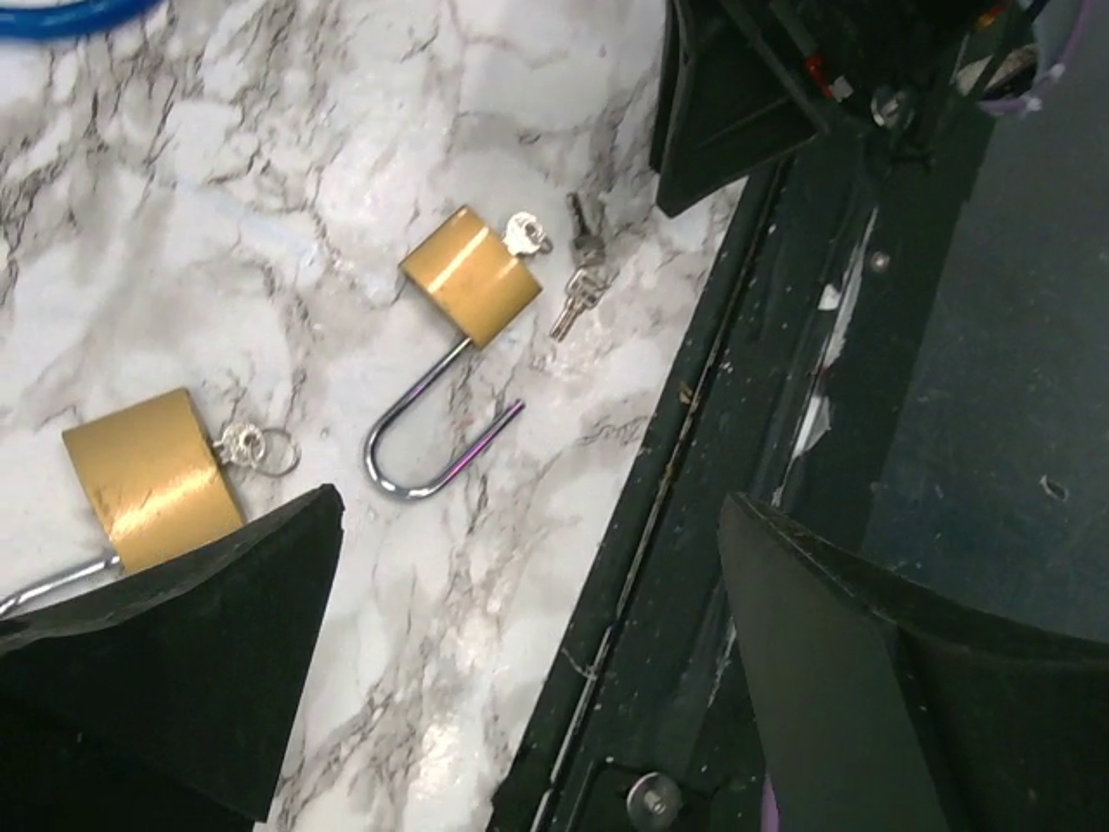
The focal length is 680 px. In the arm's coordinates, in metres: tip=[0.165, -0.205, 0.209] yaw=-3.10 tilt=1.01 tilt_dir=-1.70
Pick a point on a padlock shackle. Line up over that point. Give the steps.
Padlock shackle: pixel (428, 489)
Going straight down, the gripper lands at: (441, 506)
Offset right in the image: about -0.007 m
Offset up in the image: about 0.008 m
Image right, in the arm's axes = (cos(yaw), sin(yaw)) = (cos(-3.10), sin(-3.10)) = (-0.999, -0.042)
Image up, in the arm's axes = (-sin(yaw), cos(yaw)) = (0.042, -0.999)
Move = offset right * image right + offset up * image up = -0.007 * (-0.999, -0.042) + 0.008 * (0.042, -0.999) = (0.007, -0.008) m
Goal = tip + move = (0.165, -0.205) + (0.007, -0.008) = (0.172, -0.213) m
Length of the move = sqrt(0.007^2 + (-0.008)^2) = 0.011 m
Lined up already (within 0.02 m)? 0.011 < 0.02, so yes
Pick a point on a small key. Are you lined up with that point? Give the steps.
Small key: pixel (525, 238)
Going straight down, the gripper lands at: (441, 506)
Offset right in the image: about 0.039 m
Offset up in the image: about 0.136 m
Image right, in the arm's axes = (cos(yaw), sin(yaw)) = (cos(-3.10), sin(-3.10)) = (-0.999, -0.042)
Image up, in the arm's axes = (-sin(yaw), cos(yaw)) = (0.042, -0.999)
Move = offset right * image right + offset up * image up = 0.039 * (-0.999, -0.042) + 0.136 * (0.042, -0.999) = (-0.033, -0.138) m
Goal = tip + move = (0.165, -0.205) + (-0.033, -0.138) = (0.132, -0.343) m
Length of the move = sqrt((-0.033)^2 + (-0.138)^2) = 0.142 m
Lined up (within 0.02 m)? 0.142 >= 0.02, so no
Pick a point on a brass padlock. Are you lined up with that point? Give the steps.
Brass padlock: pixel (468, 267)
Going straight down, the gripper lands at: (441, 506)
Offset right in the image: about 0.009 m
Offset up in the image: about 0.114 m
Image right, in the arm's axes = (cos(yaw), sin(yaw)) = (cos(-3.10), sin(-3.10)) = (-0.999, -0.042)
Image up, in the arm's axes = (-sin(yaw), cos(yaw)) = (0.042, -0.999)
Move = offset right * image right + offset up * image up = 0.009 * (-0.999, -0.042) + 0.114 * (0.042, -0.999) = (-0.004, -0.114) m
Goal = tip + move = (0.165, -0.205) + (-0.004, -0.114) = (0.161, -0.319) m
Length of the move = sqrt((-0.004)^2 + (-0.114)^2) = 0.114 m
Lined up (within 0.02 m)? 0.114 >= 0.02, so no
